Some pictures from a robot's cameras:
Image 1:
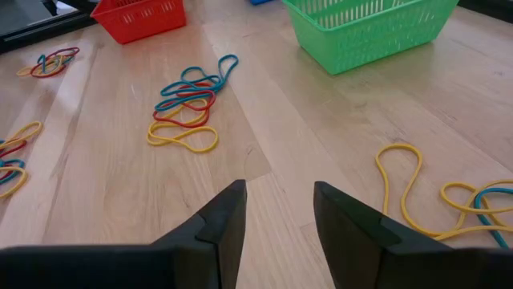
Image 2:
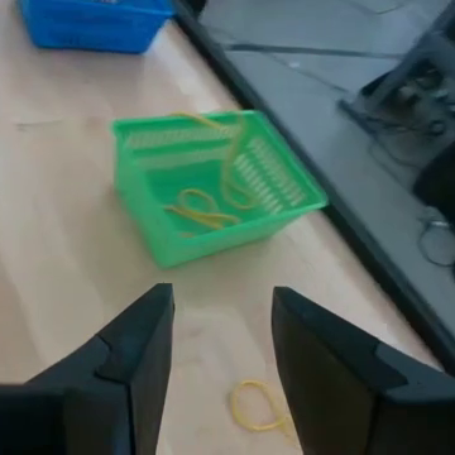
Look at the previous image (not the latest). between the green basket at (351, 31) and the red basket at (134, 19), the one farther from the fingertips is the red basket.
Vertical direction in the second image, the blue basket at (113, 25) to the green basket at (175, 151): down.
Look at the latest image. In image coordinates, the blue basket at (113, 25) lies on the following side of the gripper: left.
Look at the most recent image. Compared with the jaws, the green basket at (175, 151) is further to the left in the image.
